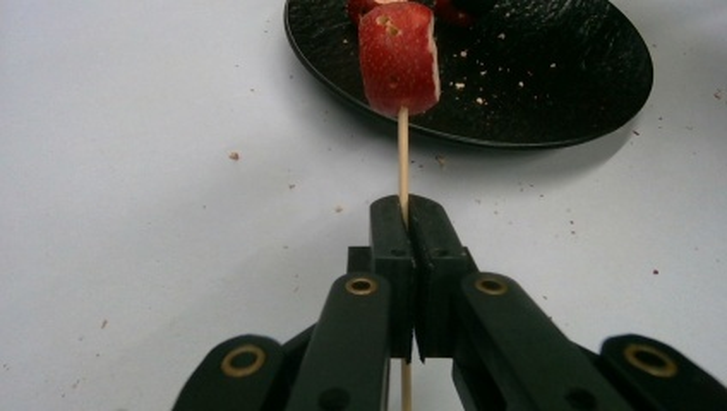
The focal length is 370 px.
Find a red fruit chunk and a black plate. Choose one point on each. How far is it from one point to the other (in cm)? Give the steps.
Red fruit chunk: at (396, 47), depth ≈ 9.4 cm
Black plate: at (546, 71), depth ≈ 21.2 cm
Offset across the image ≈ 10.3 cm
Depth offset = 21.2 - 9.4 = 11.8 cm
Straight-line distance = sqrt(offset across the image^2 + depth offset^2) = sqrt(10.3^2 + 11.8^2) = 15.7 cm
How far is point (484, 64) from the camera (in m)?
0.21
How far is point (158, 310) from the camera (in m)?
0.13
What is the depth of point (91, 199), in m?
0.15
